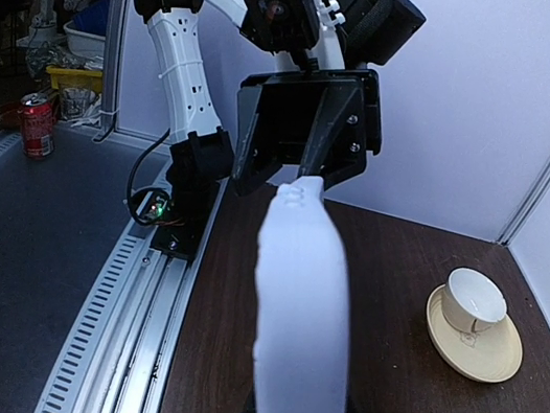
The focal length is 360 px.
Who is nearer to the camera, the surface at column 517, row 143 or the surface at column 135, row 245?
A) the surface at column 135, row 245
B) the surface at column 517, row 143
A

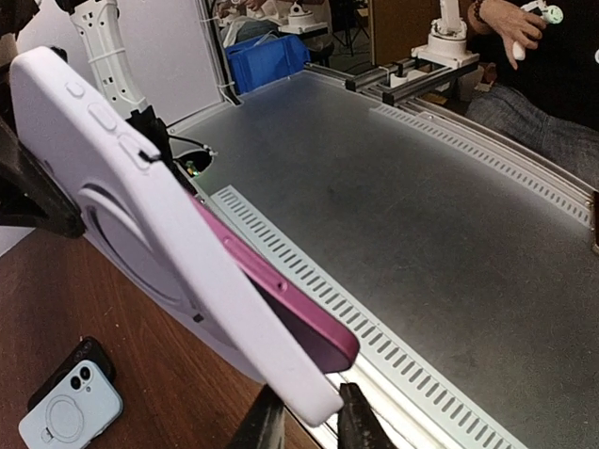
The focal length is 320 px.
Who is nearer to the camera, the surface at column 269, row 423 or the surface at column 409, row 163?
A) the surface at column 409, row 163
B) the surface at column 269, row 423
B

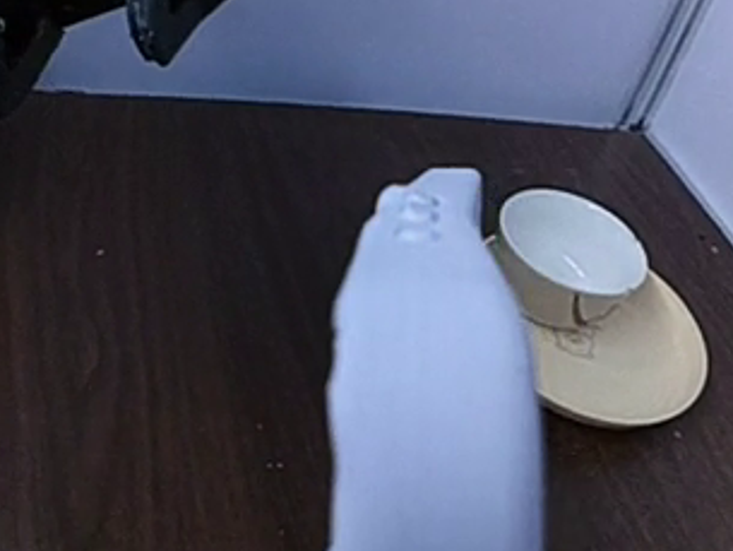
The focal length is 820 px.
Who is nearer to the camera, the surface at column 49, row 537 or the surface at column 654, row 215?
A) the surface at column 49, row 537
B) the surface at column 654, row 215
A

